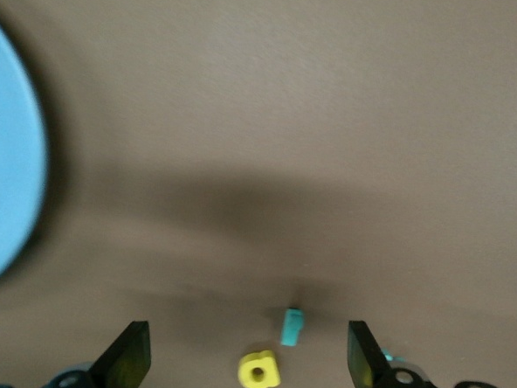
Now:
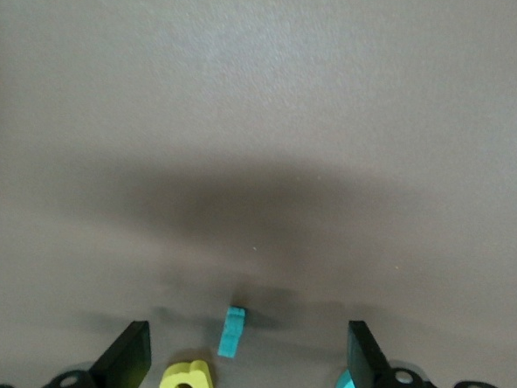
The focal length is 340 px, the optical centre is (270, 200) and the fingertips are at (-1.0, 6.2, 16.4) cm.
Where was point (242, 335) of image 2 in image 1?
[301, 328]
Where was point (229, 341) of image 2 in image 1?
[290, 333]
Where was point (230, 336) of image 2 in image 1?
[290, 330]
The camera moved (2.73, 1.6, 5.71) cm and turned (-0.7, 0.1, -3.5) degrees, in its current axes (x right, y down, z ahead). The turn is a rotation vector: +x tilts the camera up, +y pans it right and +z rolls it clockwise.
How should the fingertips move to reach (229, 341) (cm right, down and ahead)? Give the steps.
Same point in image 1: (290, 333)
Lens distortion: small
With the camera's turn undone = (290, 333) rotated by (0.7, -0.1, 3.5) degrees = (281, 329)
Parallax in x = 281 - 229 = 52 px
Pixels from centre = 281 - 270 = 11 px
Depth = (focal length * move right - pixels from centre * move ahead) / parallax = (340 * 2.73 - 11 * 5.71) / 52 = (928.2 - 62.81) / 52 = 865.39 / 52 = 16.6 cm
Right of the camera = (x - centre x) * depth / focal length = (229 - 270) * 16.6 / 340 = -2.0 cm
Down from the camera = (y - centre y) * depth / focal length = (341 - 200) * 16.6 / 340 = 6.9 cm
Offset = (right, down, depth) - fingertips = (-2.0, 6.9, 16.6) - (-1.0, 6.2, 16.4) = (-1.0, 0.7, 0.2) cm
Between the fingers? yes
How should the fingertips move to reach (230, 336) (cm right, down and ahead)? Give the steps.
Same point in image 1: (290, 330)
Lens distortion: small
With the camera's turn undone = (290, 330) rotated by (0.7, -0.1, 3.5) degrees = (282, 326)
Parallax in x = 282 - 230 = 52 px
Pixels from centre = 282 - 270 = 12 px
Depth = (focal length * move right - pixels from centre * move ahead) / parallax = (340 * 2.73 - 12 * 5.71) / 52 = (928.2 - 68.52) / 52 = 859.68 / 52 = 16.5 cm
Right of the camera = (x - centre x) * depth / focal length = (230 - 270) * 16.5 / 340 = -1.9 cm
Down from the camera = (y - centre y) * depth / focal length = (336 - 200) * 16.5 / 340 = 6.6 cm
Offset = (right, down, depth) - fingertips = (-1.9, 6.6, 16.5) - (-1.0, 6.2, 16.4) = (-0.9, 0.4, 0.1) cm
Between the fingers? yes
